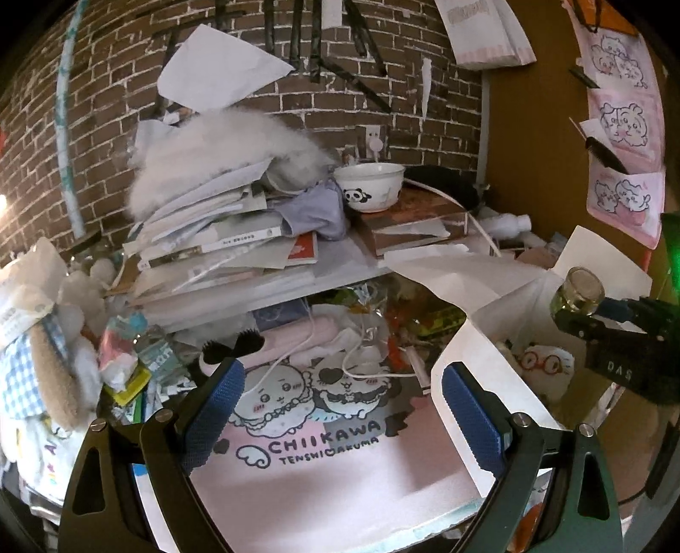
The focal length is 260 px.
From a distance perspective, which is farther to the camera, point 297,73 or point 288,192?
point 297,73

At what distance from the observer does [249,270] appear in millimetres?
339

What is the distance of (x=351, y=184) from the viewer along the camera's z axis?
0.355 meters

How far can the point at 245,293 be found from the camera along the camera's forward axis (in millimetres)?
325

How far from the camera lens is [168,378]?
0.909ft

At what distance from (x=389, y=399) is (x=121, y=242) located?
2.388 feet

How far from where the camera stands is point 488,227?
1.472 feet

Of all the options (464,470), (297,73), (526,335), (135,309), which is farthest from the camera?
(297,73)

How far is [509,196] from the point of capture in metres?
0.574

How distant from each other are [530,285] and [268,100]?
60.3cm

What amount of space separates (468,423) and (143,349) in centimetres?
33.4

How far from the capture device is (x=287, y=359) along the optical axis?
0.331 m

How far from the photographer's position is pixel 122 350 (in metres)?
0.239

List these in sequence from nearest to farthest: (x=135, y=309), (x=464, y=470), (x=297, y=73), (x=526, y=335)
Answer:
1. (x=464, y=470)
2. (x=526, y=335)
3. (x=135, y=309)
4. (x=297, y=73)

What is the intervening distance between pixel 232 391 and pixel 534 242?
0.608 meters

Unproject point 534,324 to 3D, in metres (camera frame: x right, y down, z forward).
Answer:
(0.235, 0.054, 0.251)

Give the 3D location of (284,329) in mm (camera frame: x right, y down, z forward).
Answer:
(-73, 70, 336)

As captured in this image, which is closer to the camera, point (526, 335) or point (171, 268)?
point (526, 335)

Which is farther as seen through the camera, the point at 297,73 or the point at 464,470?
the point at 297,73

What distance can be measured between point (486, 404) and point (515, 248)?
47.7 cm

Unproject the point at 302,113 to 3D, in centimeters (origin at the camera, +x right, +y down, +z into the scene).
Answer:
(-8.6, -37.8, 52.1)

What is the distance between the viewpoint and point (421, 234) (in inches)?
14.45

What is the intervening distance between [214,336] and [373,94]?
622 mm
